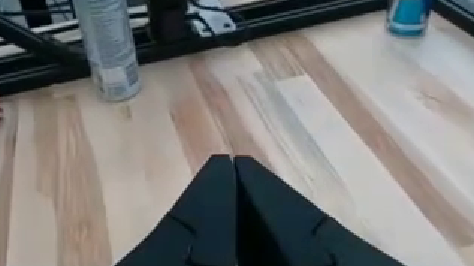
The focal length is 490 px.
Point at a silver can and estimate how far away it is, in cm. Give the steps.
Location: (108, 33)
Edges: (83, 39), (131, 28)
Size in pixels = √((131 - 83)² + (39 - 28)²) = 49 px
Physical size ≈ 5.5 cm
Distance from the camera = focal length · physical size / size in pixels = 490 · 5.5 / 49 = 55.0 cm
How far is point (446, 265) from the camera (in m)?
0.364
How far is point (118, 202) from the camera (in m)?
0.458
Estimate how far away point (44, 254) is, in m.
0.420
